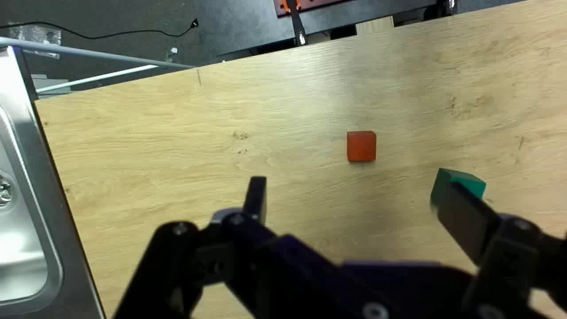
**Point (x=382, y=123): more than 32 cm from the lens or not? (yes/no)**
Yes.

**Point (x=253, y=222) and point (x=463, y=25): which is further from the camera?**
Point (x=463, y=25).

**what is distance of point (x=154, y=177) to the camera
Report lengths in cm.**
55.4 cm.

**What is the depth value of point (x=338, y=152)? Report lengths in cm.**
51.8 cm.

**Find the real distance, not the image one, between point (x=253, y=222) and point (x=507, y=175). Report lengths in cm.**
52.5 cm.

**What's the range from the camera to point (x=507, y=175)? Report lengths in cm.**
50.4 cm.

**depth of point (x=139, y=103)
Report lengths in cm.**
53.1 cm.

